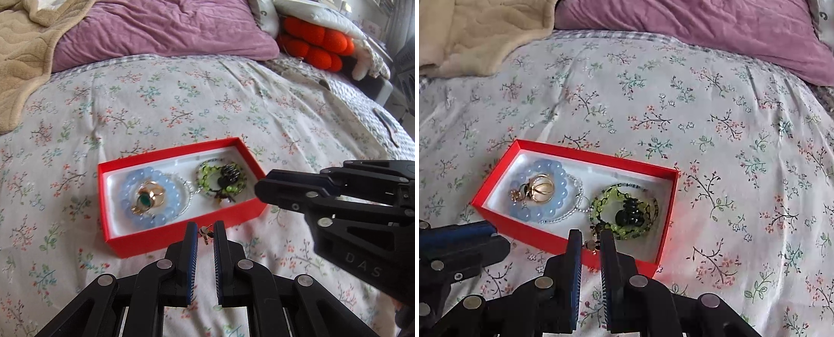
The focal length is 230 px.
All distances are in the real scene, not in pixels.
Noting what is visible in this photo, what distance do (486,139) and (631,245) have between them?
277 mm

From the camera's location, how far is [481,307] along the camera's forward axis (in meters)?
0.054

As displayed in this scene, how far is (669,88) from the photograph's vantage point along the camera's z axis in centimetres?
35.0

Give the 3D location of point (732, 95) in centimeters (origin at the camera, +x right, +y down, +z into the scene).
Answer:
(17.3, -11.5, 33.4)

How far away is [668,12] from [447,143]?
56.8 cm

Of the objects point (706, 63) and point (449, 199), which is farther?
point (706, 63)

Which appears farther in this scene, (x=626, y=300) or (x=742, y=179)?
(x=742, y=179)

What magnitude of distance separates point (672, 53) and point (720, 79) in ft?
0.351

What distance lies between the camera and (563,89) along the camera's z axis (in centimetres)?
36.7

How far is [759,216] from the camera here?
9.21 inches

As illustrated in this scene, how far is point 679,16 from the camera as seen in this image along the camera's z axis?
18.69 inches

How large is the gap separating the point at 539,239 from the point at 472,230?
0.086 metres

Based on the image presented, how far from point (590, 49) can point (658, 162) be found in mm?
287

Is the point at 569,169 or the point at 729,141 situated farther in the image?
the point at 729,141

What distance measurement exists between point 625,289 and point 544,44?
0.542 meters

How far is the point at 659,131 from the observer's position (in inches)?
12.56

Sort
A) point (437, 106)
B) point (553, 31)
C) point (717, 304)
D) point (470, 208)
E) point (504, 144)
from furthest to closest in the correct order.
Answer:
point (553, 31) > point (437, 106) > point (504, 144) > point (470, 208) > point (717, 304)

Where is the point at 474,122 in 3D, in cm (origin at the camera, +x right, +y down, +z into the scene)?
(-26.4, -8.6, 34.2)

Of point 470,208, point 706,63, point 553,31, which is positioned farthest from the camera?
point 553,31

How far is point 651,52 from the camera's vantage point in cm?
40.2

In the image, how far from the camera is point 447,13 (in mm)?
475

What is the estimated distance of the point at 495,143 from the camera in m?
0.308

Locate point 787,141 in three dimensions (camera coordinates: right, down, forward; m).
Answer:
(0.246, -0.042, 0.293)
